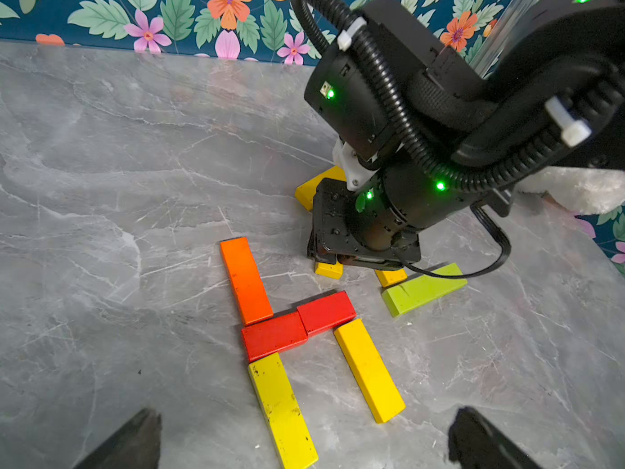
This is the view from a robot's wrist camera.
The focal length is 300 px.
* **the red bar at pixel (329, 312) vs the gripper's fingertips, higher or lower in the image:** Higher.
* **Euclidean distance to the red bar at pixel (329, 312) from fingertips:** 22.2 cm.
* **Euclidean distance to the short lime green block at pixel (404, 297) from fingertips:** 27.9 cm.
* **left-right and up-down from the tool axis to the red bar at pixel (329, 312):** 1.7 cm to the right; 10.9 cm down.
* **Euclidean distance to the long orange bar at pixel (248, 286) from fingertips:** 22.1 cm.
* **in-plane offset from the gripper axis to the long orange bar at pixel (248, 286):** 6.6 cm to the left; 7.9 cm down.
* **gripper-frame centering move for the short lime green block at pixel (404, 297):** 10.7 cm to the right; 11.7 cm down.
